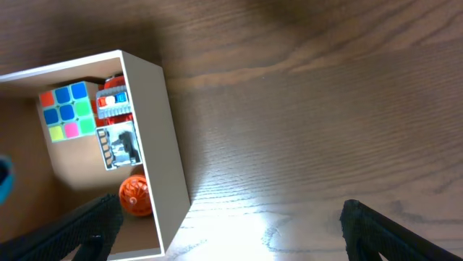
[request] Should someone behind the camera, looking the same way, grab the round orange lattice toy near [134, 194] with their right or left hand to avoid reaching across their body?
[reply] left
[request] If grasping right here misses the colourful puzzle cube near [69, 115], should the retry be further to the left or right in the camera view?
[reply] left
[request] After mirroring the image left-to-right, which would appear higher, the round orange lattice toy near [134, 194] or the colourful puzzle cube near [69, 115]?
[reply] the colourful puzzle cube
